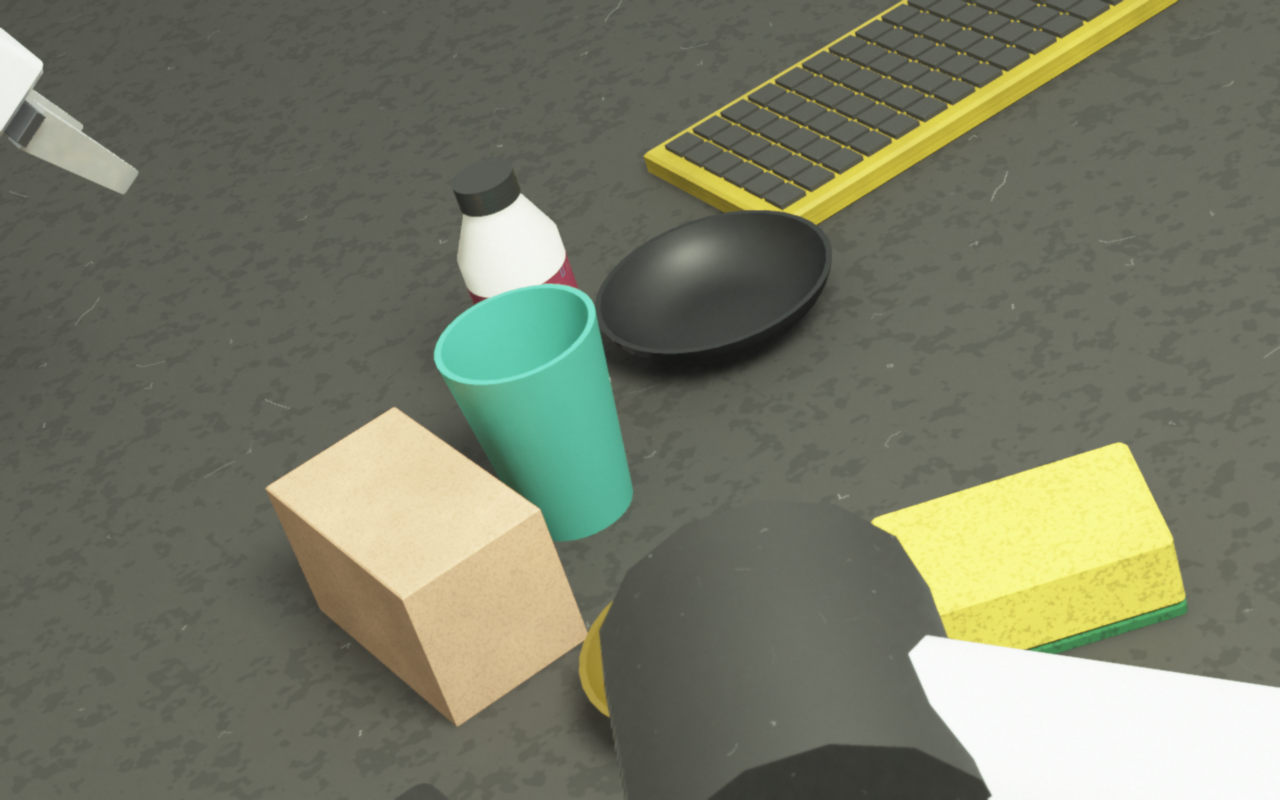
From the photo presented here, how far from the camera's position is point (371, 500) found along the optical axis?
119.3 cm

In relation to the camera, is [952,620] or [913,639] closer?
[913,639]

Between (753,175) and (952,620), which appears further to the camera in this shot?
(753,175)

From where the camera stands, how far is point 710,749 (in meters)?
0.690

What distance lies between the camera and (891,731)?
2.236 feet

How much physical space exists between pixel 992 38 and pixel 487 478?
0.463 meters

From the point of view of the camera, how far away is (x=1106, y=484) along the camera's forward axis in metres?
1.115

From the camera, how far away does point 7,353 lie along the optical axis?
1.547m

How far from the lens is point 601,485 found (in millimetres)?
1241

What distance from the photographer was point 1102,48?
147.7 cm

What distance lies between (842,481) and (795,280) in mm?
163

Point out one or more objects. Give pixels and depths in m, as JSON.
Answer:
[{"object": "sponge", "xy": [1047, 555], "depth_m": 1.089}, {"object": "bowl", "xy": [715, 287], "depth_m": 1.386}]

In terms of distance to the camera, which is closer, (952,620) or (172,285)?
(952,620)

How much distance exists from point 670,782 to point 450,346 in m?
0.565

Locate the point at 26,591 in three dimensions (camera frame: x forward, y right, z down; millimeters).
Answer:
(1347, -300, 94)

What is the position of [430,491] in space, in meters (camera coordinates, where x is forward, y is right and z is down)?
(1.186, -0.090, 0.039)

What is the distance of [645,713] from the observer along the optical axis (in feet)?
2.376

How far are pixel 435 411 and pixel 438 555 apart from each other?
23.6cm
